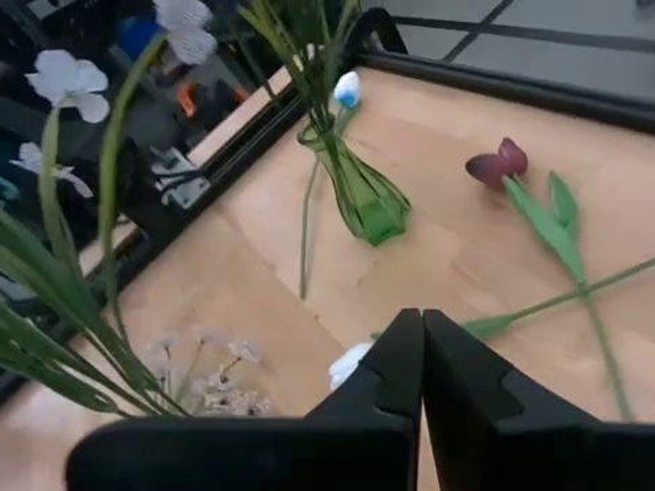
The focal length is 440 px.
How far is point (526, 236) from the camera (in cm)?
36.4
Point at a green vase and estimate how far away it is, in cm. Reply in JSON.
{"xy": [374, 206], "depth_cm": 41.0}
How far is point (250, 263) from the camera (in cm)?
50.7
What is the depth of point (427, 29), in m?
2.40
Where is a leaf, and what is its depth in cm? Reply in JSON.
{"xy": [565, 206], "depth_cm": 35.1}
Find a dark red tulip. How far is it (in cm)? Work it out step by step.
Position in the image: (490, 165)
Edges: (478, 179), (520, 148)
Apparent size = sqrt((520 - 478)^2 + (179 - 148)^2) = 52 px
True size ≈ 4.5 cm
Distance = focal length * true size / apparent size = 440 * 4.5 / 52 = 38.1 cm
